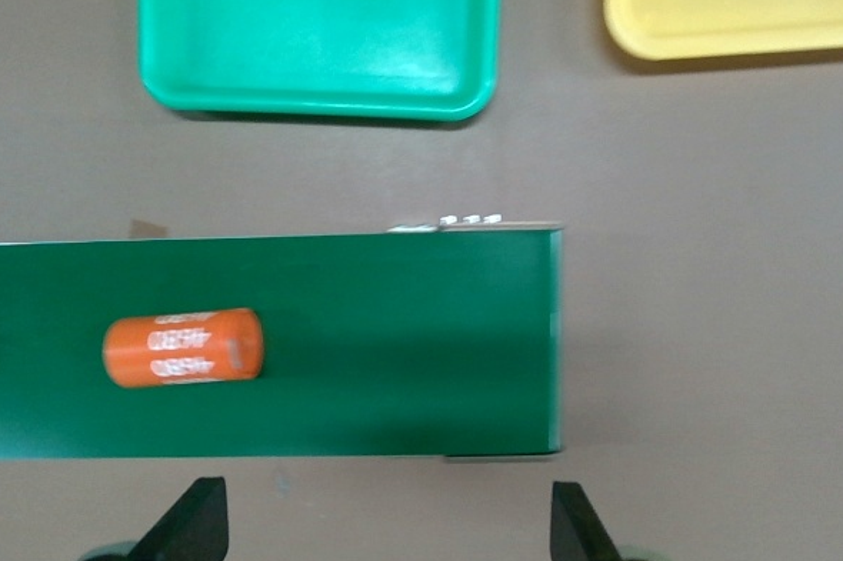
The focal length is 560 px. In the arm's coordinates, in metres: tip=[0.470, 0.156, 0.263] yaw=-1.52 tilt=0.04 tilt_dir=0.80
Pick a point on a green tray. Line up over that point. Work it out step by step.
Green tray: pixel (292, 32)
Where the gripper would land: (420, 360)
Error right in the image ≈ -0.096 m
Error up in the image ≈ 0.235 m
Image right, in the arm's axes = (cos(yaw), sin(yaw)) = (cos(-1.52), sin(-1.52)) = (0.051, -0.999)
Image up, in the arm's axes = (-sin(yaw), cos(yaw)) = (0.999, 0.051)
Move = error right × image right + error up × image up = -0.096 × (0.051, -0.999) + 0.235 × (0.999, 0.051) = (0.230, 0.108) m
New position = tip + move = (0.470, 0.156) + (0.230, 0.108) = (0.700, 0.264) m
Length of the move = √(0.230² + 0.108²) = 0.254 m
Already lined up (within 0.02 m)? 0.254 ≥ 0.02, so no
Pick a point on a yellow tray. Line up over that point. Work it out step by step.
Yellow tray: pixel (676, 3)
Where the gripper would land: (420, 360)
Error right in the image ≈ 0.186 m
Error up in the image ≈ 0.250 m
Image right, in the arm's axes = (cos(yaw), sin(yaw)) = (cos(-1.52), sin(-1.52)) = (0.051, -0.999)
Image up, in the arm's axes = (-sin(yaw), cos(yaw)) = (0.999, 0.051)
Move = error right × image right + error up × image up = 0.186 × (0.051, -0.999) + 0.250 × (0.999, 0.051) = (0.259, -0.173) m
New position = tip + move = (0.470, 0.156) + (0.259, -0.173) = (0.729, -0.017) m
Length of the move = √(0.259² + (-0.173)²) = 0.311 m
Already lined up (within 0.02 m)? 0.311 ≥ 0.02, so no
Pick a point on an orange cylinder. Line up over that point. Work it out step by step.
Orange cylinder: pixel (203, 346)
Where the gripper would land: (420, 360)
Error right in the image ≈ -0.132 m
Error up in the image ≈ 0.015 m
Image right, in the arm's axes = (cos(yaw), sin(yaw)) = (cos(-1.52), sin(-1.52)) = (0.051, -0.999)
Image up, in the arm's axes = (-sin(yaw), cos(yaw)) = (0.999, 0.051)
Move = error right × image right + error up × image up = -0.132 × (0.051, -0.999) + 0.015 × (0.999, 0.051) = (0.008, 0.133) m
New position = tip + move = (0.470, 0.156) + (0.008, 0.133) = (0.478, 0.289) m
Length of the move = √(0.008² + 0.133²) = 0.133 m
Already lined up (within 0.02 m)? 0.133 ≥ 0.02, so no
